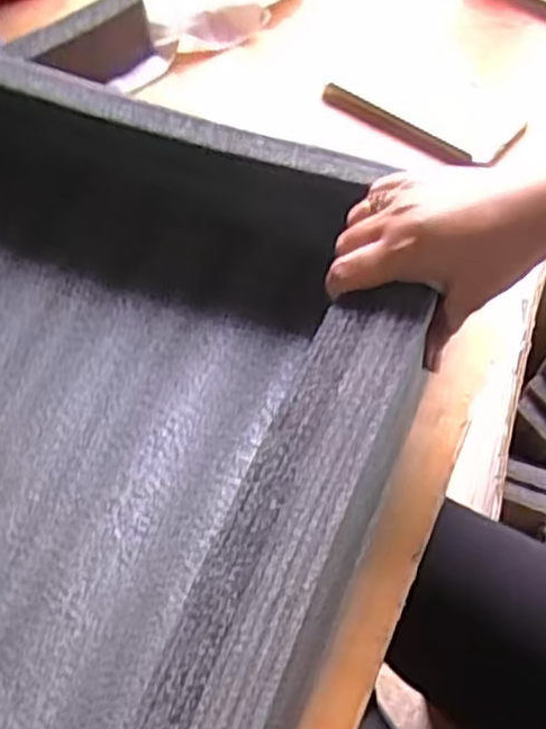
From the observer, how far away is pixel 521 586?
1.759ft

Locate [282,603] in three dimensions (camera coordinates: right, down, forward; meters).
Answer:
(0.005, 0.108, 0.347)

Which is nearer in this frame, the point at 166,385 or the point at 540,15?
the point at 166,385

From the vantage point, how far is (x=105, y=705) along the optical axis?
0.391 m

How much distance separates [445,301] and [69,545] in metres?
0.251

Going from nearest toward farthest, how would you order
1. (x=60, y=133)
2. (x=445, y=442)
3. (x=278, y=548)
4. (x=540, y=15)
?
(x=278, y=548) → (x=445, y=442) → (x=60, y=133) → (x=540, y=15)

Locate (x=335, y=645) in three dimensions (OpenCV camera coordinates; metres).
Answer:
(0.035, 0.157, 0.423)

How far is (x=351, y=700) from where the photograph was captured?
1.339 ft

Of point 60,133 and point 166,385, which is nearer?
point 166,385

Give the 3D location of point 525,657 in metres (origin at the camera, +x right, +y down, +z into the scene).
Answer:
(0.172, 0.200, 0.507)

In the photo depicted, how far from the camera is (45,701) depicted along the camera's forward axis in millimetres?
394

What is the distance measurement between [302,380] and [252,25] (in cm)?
45.1

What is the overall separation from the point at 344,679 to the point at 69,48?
0.531 m

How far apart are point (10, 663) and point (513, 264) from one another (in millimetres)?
338

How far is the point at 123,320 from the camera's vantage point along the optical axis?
1.752 feet

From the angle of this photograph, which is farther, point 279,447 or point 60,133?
point 60,133

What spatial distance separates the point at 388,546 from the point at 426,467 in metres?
0.063

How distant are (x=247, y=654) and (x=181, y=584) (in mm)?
99

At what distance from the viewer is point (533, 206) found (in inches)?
16.07

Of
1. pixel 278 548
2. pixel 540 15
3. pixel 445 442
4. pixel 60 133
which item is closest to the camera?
pixel 278 548

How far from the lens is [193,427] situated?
1.594ft

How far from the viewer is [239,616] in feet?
1.132

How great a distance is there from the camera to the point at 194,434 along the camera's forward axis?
48.3cm
